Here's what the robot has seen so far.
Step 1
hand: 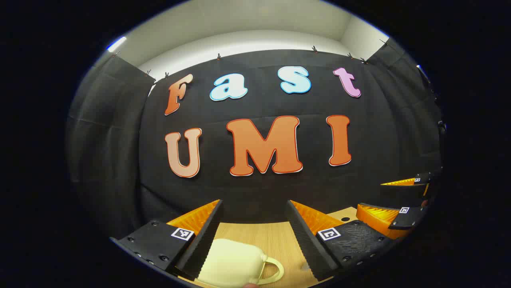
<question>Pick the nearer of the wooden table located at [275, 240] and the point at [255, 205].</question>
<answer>the wooden table located at [275, 240]</answer>
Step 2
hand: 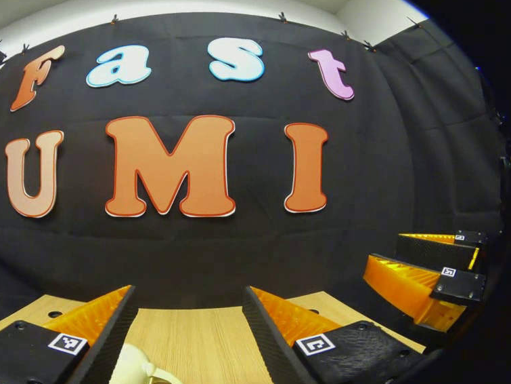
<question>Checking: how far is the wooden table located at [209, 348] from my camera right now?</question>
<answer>41 cm</answer>
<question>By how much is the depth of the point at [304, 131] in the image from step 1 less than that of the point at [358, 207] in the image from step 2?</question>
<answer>14 cm</answer>
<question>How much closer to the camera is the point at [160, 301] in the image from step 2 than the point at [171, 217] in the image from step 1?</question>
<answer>10 cm</answer>
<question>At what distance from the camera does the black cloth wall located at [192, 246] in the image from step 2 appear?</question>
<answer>57 cm</answer>
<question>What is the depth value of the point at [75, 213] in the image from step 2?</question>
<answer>44 cm</answer>
